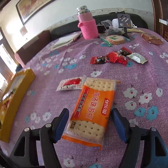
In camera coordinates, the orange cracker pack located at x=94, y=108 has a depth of 12 centimeters.
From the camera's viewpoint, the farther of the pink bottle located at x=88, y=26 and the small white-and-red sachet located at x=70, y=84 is the pink bottle.
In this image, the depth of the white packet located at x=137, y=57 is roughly 16 centimeters.
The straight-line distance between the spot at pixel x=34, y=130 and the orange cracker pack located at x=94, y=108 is 9 centimeters.
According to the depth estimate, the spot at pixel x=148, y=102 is 10 centimeters from the camera.
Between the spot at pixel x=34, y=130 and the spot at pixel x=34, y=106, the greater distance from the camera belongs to the spot at pixel x=34, y=106.
